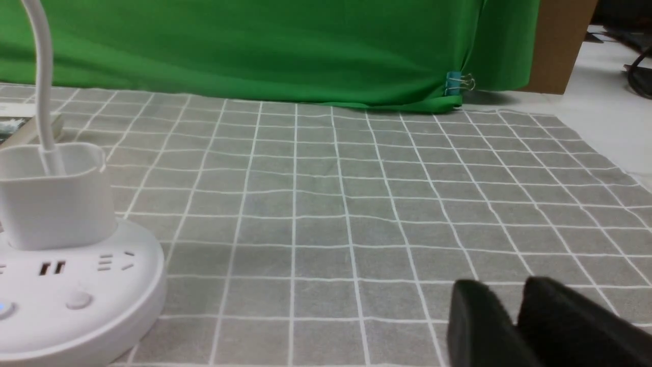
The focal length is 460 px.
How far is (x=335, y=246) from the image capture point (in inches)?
15.24

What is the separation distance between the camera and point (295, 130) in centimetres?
56.9

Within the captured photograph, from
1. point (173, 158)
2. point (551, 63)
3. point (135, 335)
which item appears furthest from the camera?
point (551, 63)

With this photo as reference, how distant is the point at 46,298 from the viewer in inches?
10.77

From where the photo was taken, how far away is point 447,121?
0.64m

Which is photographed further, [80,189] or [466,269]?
[466,269]

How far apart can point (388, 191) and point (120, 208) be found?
0.25 m

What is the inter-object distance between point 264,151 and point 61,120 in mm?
211

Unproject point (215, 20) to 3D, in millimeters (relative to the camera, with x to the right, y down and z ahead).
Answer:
(-140, -216, 588)

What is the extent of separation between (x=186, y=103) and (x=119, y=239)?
0.31m

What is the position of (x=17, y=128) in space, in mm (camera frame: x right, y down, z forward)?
(-279, -56, 419)

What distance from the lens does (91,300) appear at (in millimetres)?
275

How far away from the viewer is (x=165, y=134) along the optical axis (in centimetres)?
52.0

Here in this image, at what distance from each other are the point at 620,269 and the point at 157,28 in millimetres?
578

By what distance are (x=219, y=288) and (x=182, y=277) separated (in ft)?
0.10

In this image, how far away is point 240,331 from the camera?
0.30 meters

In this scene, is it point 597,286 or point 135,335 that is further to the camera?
point 597,286

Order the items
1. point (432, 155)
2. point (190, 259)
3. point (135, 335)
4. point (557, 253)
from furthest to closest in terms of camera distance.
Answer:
point (432, 155) > point (557, 253) > point (190, 259) > point (135, 335)

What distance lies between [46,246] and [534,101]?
70.4 centimetres

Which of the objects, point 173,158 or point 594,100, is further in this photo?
point 594,100

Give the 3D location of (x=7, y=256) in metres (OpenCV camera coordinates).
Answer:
(-0.208, 0.043, 0.302)

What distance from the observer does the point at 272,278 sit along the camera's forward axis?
1.141ft

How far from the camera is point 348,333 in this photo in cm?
31.2
